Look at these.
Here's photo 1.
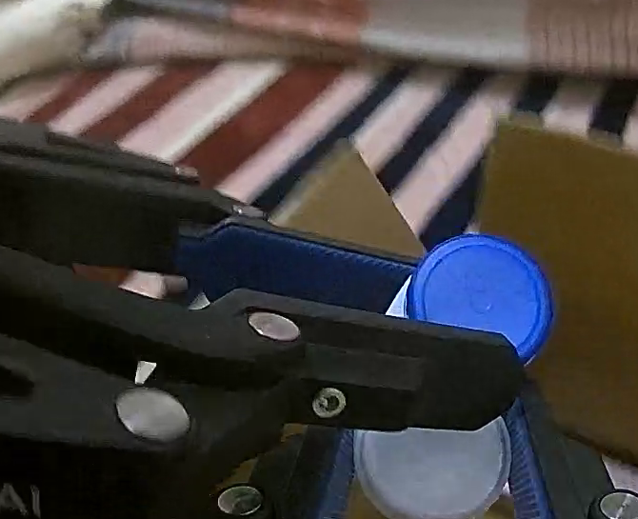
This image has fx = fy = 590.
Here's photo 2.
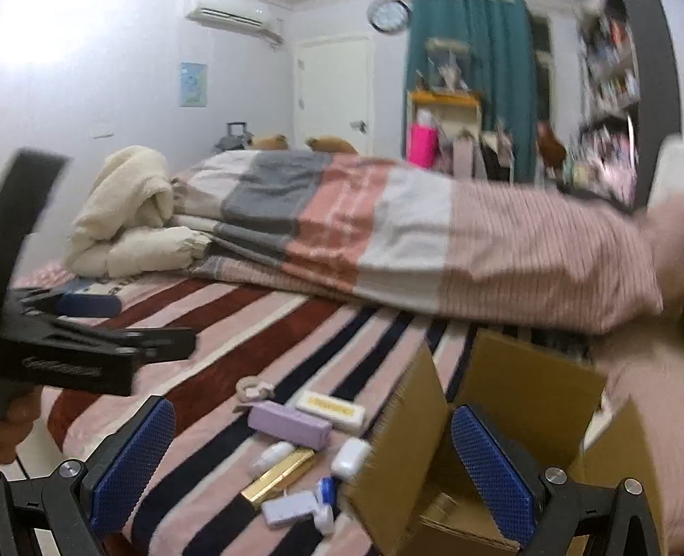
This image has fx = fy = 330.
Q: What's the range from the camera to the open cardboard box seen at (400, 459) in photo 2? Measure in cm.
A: 16.6
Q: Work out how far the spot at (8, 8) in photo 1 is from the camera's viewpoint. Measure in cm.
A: 67.1
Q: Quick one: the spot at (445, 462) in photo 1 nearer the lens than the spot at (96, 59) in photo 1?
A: Yes
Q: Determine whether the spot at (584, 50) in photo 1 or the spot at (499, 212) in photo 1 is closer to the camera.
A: spot at (499, 212) in photo 1
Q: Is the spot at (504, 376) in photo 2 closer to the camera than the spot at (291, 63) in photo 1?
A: Yes
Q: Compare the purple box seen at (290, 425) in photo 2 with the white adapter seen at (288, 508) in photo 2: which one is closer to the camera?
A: white adapter
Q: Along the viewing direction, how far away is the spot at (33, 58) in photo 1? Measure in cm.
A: 67.1
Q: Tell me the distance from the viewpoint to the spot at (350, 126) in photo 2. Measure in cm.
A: 310.7
